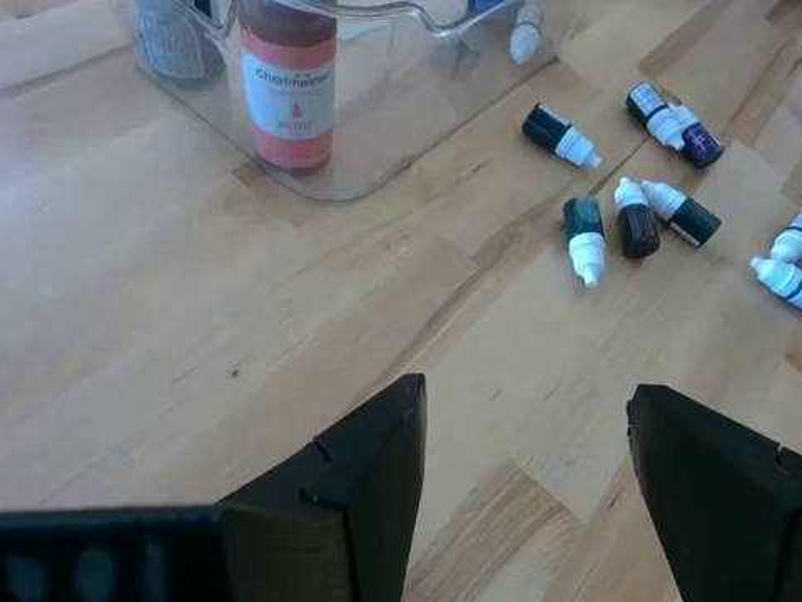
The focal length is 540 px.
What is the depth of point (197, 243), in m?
0.23
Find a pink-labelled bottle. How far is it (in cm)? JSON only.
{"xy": [288, 34], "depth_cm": 19.6}
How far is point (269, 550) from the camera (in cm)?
4.0
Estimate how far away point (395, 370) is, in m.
0.22
